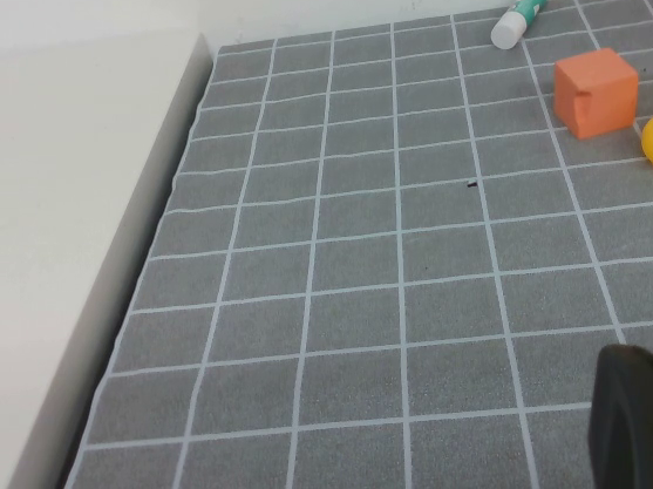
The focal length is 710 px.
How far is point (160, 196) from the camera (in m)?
0.51
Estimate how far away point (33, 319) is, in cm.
40.1
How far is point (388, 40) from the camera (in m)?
0.61
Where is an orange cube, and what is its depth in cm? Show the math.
Position in the image: (594, 83)
Opposite edges: (553, 103), (636, 83)
Size in the image = √((636 - 553)² + (103 - 83)²) = 85 px
Physical size ≈ 5.6 cm
Depth = focal length · physical size / size in the image = 710 · 5.6 / 85 = 46.8 cm
